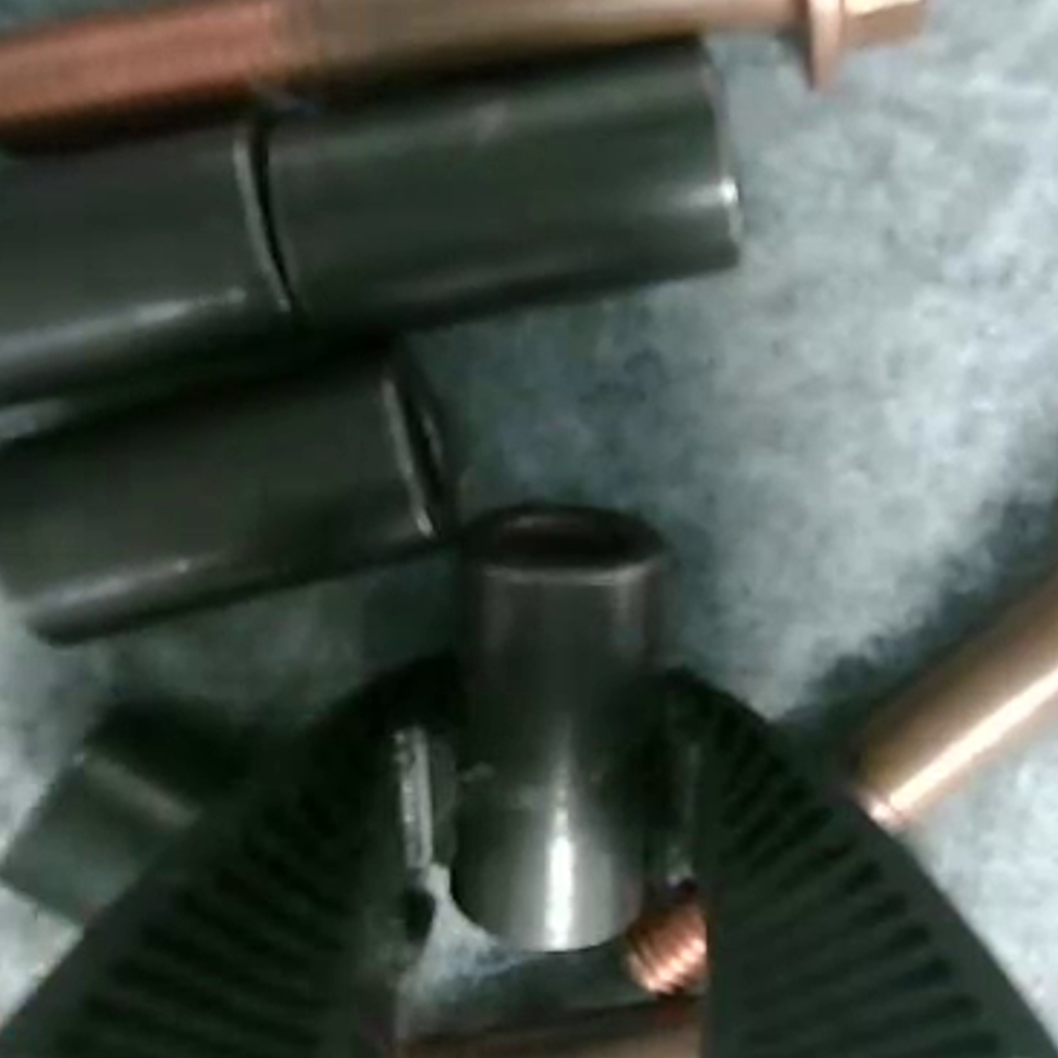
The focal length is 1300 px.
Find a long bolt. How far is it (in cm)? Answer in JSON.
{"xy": [448, 1], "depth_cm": 9.4}
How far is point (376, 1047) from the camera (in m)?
0.09
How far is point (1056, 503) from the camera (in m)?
0.11
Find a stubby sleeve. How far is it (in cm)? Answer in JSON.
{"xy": [102, 823], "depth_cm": 10.8}
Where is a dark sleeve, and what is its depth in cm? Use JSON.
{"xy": [560, 638], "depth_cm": 9.8}
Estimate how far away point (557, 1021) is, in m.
0.12
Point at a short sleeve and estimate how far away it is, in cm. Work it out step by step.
Position in the image: (214, 488)
Opposite edges: (187, 398), (237, 597)
Size in pixels = sqrt((237 - 187)**2 + (597 - 398)**2) = 205 px
Actual size ~ 1.6 cm
Depth = focal length * actual size / size in pixels = 1300 * 1.6 / 205 = 10.1 cm
